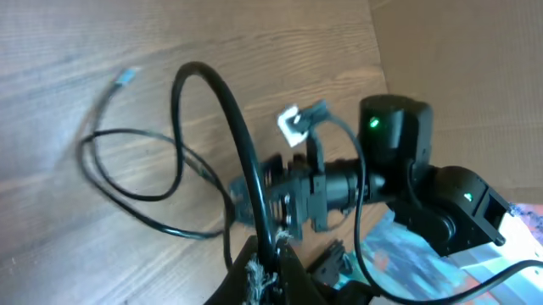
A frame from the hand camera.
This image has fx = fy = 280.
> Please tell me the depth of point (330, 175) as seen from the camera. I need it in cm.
31 centimeters
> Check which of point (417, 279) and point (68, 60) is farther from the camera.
point (417, 279)
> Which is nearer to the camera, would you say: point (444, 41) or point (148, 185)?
point (148, 185)
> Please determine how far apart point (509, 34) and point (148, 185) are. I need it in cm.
82 centimeters
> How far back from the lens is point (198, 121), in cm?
44 centimeters
